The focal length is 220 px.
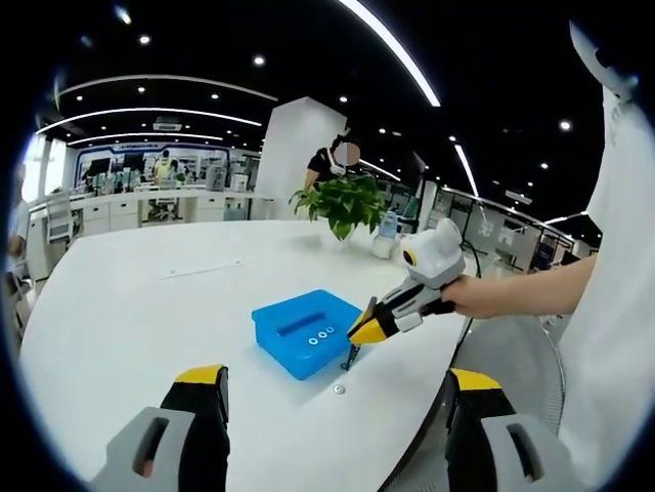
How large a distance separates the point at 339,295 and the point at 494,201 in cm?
629.5

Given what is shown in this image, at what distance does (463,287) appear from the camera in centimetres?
24.8

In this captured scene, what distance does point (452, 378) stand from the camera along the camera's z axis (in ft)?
0.30

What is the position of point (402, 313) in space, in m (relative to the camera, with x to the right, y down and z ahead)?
(0.078, 0.059, 0.256)

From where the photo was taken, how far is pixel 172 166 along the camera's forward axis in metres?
3.50

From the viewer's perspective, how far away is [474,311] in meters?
0.25

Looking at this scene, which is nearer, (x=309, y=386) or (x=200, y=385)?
(x=200, y=385)

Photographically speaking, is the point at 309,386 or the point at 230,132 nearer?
the point at 309,386

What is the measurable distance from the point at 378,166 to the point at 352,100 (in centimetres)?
238.1

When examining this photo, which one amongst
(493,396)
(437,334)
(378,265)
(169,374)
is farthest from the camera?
(378,265)

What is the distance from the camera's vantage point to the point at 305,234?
1.09 metres

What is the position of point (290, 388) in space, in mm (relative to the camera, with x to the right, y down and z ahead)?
(-66, 163, 248)

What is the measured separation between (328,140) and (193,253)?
3288mm

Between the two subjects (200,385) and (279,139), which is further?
(279,139)

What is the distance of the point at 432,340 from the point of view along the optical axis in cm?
41.7

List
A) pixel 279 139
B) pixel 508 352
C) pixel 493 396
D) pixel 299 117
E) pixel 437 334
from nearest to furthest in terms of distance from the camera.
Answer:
pixel 493 396 → pixel 508 352 → pixel 437 334 → pixel 299 117 → pixel 279 139

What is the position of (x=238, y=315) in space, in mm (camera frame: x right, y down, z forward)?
(-189, 93, 367)

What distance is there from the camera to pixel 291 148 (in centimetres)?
286.8

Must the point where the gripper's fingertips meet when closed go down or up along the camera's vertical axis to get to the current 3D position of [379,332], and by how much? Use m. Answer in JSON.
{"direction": "down", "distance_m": 0.027}

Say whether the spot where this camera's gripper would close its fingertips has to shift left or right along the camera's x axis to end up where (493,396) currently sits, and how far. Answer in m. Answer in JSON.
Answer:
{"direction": "right", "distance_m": 0.066}

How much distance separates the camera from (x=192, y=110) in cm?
292.0

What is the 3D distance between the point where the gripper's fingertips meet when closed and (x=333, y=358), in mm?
220

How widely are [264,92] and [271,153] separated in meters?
1.17

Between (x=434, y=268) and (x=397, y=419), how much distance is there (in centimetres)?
20.5

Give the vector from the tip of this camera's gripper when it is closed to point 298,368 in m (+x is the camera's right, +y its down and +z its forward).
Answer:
(-0.057, 0.075, 0.139)

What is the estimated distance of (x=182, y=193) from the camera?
2.09 meters

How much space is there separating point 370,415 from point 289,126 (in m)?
3.67
